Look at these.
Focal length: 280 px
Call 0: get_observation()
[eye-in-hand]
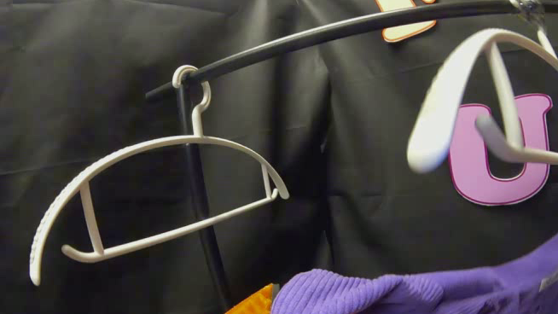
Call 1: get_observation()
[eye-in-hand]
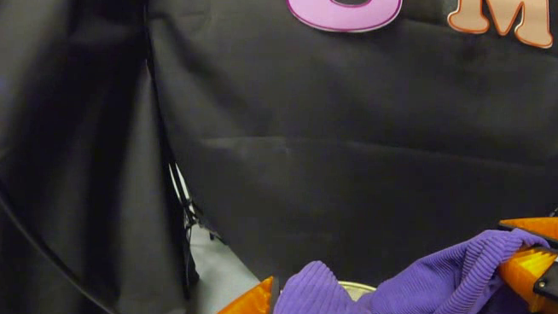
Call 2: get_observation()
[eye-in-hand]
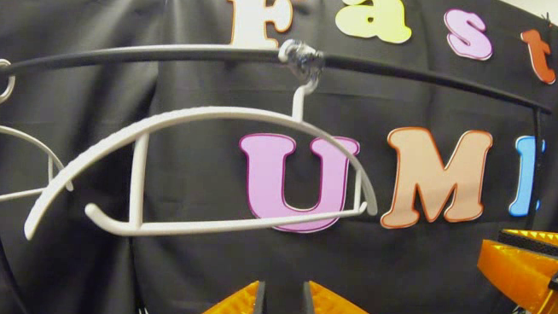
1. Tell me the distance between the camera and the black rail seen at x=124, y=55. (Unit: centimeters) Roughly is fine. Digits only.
17
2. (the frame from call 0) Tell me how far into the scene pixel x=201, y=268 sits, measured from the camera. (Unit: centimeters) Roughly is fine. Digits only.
49
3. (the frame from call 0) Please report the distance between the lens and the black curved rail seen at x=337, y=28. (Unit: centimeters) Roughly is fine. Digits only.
21
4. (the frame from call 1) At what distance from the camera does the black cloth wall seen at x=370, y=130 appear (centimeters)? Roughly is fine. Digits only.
51
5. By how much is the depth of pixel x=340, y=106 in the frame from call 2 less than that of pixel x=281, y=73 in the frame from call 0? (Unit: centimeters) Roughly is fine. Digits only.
13
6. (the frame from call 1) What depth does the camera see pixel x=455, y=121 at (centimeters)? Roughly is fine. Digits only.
47
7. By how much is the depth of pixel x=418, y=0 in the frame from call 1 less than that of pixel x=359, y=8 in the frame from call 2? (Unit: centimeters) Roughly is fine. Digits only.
23
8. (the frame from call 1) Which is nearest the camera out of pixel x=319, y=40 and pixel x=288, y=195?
pixel x=319, y=40
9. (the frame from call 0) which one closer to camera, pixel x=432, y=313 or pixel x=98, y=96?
pixel x=432, y=313
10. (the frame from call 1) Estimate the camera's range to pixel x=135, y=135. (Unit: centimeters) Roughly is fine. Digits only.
55
